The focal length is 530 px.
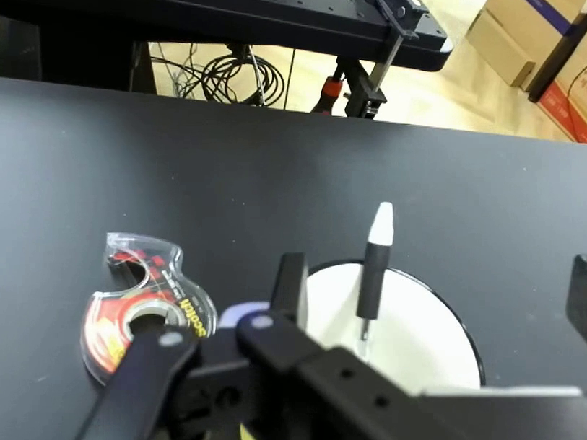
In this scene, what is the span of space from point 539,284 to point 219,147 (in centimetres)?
27.1

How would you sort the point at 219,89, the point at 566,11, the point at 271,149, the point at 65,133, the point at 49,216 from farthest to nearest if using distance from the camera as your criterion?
the point at 566,11, the point at 219,89, the point at 271,149, the point at 65,133, the point at 49,216

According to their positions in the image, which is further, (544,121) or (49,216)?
(544,121)

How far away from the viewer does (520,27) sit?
2.401 meters

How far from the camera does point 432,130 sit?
1.675 ft

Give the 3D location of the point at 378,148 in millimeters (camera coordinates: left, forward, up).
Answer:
(-76, 463, 63)

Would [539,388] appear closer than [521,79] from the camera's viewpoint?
Yes

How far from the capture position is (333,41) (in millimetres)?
487

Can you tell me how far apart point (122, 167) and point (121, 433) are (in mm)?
295

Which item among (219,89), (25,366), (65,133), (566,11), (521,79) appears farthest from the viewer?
(521,79)

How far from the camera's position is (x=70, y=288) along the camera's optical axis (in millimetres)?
294

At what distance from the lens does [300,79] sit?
1.785 meters

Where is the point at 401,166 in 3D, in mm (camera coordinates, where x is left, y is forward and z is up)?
(-94, 454, 46)

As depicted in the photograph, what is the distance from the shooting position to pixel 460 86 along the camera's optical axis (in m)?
2.297

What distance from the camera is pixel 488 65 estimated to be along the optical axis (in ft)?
8.371

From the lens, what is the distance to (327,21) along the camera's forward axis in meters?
0.471

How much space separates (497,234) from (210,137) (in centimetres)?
24.5

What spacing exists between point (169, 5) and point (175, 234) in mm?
202

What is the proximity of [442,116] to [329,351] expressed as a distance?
6.923 feet

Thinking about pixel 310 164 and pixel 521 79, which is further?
pixel 521 79

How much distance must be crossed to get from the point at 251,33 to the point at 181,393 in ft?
1.345

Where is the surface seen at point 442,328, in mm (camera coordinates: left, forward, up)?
(-66, 229, -48)

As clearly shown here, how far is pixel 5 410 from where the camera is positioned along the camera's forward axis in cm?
24.7
